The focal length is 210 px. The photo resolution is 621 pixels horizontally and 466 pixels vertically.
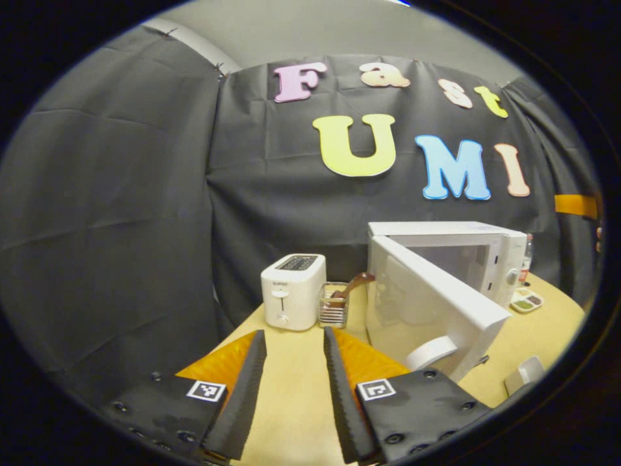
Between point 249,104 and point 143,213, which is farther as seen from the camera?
point 249,104

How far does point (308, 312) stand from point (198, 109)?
1079mm

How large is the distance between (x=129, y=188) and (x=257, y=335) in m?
0.675

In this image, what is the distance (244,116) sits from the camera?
818 millimetres

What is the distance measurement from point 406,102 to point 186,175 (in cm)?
105.6

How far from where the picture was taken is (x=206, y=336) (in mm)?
694

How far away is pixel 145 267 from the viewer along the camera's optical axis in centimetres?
50.3

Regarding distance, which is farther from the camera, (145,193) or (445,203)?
(445,203)

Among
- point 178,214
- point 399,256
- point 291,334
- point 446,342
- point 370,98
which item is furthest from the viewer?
point 370,98

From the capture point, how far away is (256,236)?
2.755 ft

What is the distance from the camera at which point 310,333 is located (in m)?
0.468

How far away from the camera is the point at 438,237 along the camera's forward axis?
0.401 metres

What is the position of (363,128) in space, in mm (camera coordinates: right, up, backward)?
(238, 507, -766)

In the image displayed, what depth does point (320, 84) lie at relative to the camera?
806mm

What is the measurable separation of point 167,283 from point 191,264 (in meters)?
0.143

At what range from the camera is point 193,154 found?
2.393 ft

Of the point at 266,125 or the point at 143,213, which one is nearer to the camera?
the point at 143,213

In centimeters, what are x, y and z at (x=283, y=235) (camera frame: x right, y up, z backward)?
(-10.9, -1.3, -82.0)

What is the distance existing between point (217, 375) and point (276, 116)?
1026 millimetres

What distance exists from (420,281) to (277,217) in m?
0.665

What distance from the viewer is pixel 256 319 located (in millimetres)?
535

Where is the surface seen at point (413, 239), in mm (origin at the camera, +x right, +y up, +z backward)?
(229, -16, -419)

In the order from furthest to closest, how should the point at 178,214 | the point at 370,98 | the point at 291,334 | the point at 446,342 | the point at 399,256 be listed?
the point at 370,98 > the point at 178,214 > the point at 291,334 > the point at 399,256 > the point at 446,342
